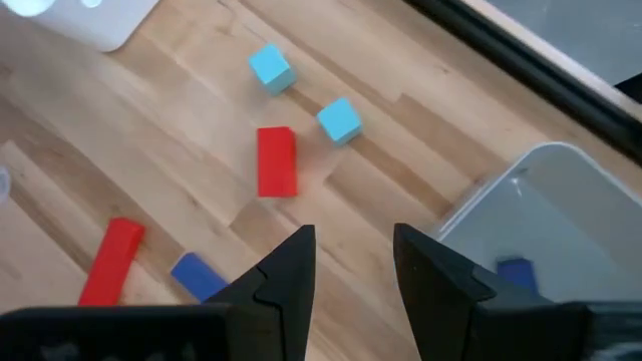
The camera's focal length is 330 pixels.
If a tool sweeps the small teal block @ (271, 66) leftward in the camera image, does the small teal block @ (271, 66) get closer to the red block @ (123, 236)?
Yes
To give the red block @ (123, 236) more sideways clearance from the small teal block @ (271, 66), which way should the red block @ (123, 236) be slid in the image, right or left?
Left
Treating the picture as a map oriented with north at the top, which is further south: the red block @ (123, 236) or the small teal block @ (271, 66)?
The red block
